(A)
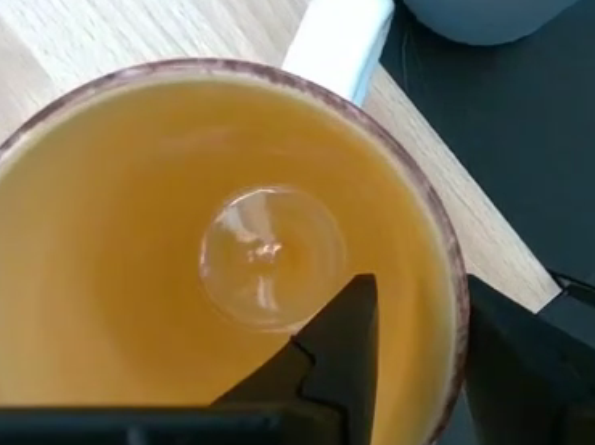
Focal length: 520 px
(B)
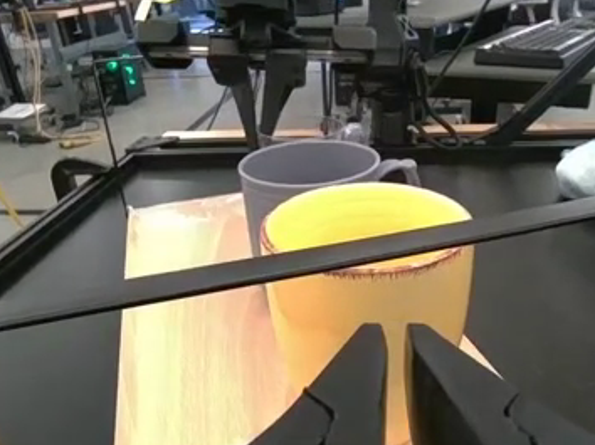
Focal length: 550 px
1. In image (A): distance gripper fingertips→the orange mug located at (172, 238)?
Around 7.9 cm to the orange mug located at (172, 238).
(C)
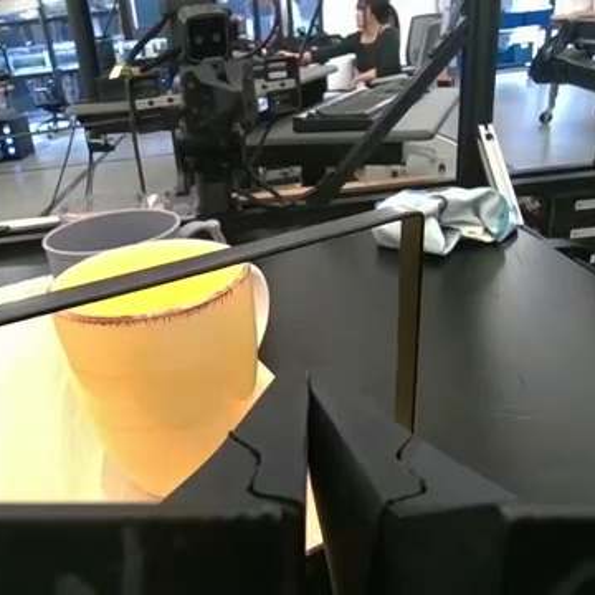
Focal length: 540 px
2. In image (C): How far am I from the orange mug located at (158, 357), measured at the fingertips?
Estimated at 10.7 cm.
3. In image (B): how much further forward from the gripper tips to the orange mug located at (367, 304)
About 8.2 cm, forward only.
